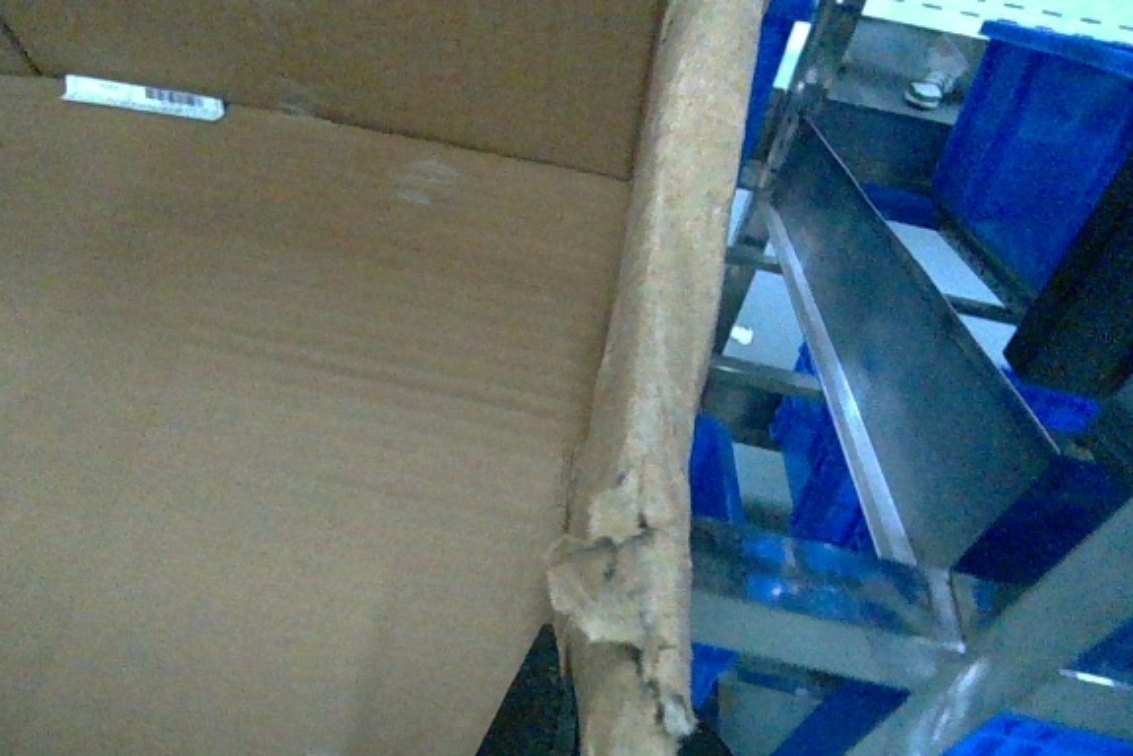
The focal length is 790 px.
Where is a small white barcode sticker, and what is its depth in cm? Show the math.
Position in the image: (81, 89)
Opposite edges: (66, 87), (224, 110)
Span in pixels = sqrt((224 - 66)**2 + (110 - 87)**2) = 160 px
Actual span ~ 6.8 cm
Depth = focal length * actual span / span in pixels = 790 * 6.8 / 160 = 33.6 cm
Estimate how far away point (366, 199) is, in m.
0.307
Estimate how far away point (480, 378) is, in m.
0.278
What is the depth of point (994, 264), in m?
0.763
